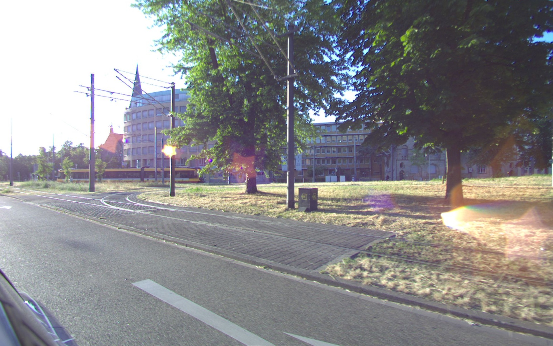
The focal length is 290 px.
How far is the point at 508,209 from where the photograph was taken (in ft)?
30.3

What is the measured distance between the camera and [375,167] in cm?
7924

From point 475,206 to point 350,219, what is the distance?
4923mm

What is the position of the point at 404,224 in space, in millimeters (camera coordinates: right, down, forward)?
(3661, 1400, 7969)

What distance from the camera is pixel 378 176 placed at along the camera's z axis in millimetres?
78923

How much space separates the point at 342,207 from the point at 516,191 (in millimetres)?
9652

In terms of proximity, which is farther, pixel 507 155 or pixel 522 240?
pixel 507 155

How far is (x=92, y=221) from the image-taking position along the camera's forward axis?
10.1 metres

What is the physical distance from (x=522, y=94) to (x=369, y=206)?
6555 mm

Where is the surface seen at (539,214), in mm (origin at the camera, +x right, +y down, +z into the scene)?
(7837, 1208, 8428)

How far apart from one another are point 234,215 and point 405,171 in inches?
2828

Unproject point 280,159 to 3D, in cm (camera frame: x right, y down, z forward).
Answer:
(47, -68, 1605)

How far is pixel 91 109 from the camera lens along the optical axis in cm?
2801

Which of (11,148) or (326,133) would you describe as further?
(11,148)

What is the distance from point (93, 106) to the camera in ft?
92.2

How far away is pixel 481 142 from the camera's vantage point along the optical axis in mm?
10017

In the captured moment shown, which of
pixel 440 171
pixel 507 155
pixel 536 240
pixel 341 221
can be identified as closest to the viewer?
pixel 536 240

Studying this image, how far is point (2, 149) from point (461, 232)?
6464 cm

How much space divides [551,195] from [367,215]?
9.24m

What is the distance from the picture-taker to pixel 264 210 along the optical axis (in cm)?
1148

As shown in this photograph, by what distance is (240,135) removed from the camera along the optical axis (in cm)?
1657

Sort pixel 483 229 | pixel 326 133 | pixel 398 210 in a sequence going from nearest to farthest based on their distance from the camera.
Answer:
pixel 483 229, pixel 398 210, pixel 326 133
